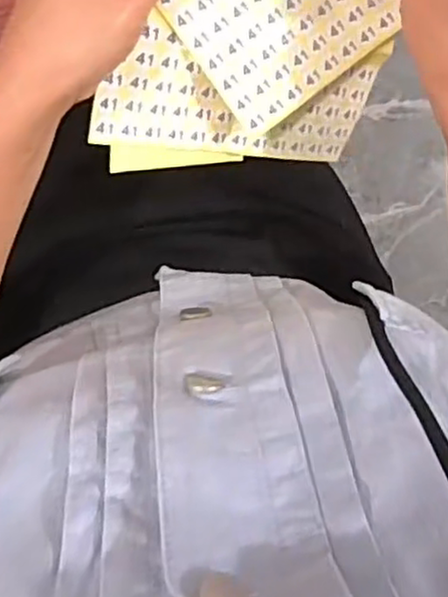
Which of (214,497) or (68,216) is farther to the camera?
(68,216)

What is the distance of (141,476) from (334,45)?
0.859 feet

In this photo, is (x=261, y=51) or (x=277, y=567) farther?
(x=261, y=51)

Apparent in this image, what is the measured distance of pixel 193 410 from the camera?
0.847ft

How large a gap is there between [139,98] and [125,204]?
0.10 m

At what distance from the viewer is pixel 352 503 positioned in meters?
0.23

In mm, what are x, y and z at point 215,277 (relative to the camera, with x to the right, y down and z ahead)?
(-4, -12, 380)

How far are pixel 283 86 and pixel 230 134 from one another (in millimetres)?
46

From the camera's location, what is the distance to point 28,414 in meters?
0.27

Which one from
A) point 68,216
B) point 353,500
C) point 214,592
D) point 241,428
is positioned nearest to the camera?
point 214,592

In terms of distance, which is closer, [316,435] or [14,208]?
[316,435]

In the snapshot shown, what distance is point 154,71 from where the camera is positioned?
368 millimetres

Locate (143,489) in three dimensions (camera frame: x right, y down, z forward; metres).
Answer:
(-0.025, 0.061, 0.241)

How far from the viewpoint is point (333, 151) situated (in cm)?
44.9

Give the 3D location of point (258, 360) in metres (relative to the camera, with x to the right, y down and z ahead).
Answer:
(0.014, 0.024, 0.277)

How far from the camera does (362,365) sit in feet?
0.88

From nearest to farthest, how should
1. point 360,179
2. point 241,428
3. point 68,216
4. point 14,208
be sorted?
point 241,428, point 14,208, point 68,216, point 360,179

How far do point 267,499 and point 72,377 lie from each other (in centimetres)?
9.4

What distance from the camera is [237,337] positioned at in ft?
0.96

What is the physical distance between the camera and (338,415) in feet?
0.82

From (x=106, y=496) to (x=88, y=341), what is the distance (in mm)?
121

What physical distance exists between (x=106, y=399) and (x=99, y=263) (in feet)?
0.69

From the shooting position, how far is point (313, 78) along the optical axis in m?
0.39
